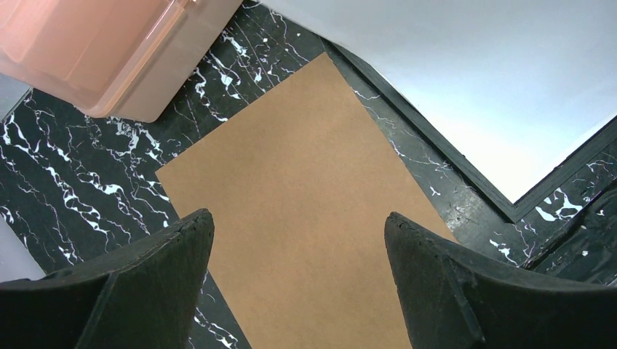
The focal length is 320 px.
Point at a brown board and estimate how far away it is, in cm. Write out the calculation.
Pixel: (296, 174)
Opposite edges: (224, 298), (407, 171)
Span in pixels = sqrt((407 - 224)**2 + (298 - 171)**2) = 223 px
True span ~ 30.1 cm
Depth = focal length * true span / span in pixels = 320 * 30.1 / 223 = 43.2 cm
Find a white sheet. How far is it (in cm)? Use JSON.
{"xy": [500, 65], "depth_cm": 39.1}
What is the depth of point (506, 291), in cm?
6.1
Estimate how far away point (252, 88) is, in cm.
44.8
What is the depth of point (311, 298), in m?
0.414
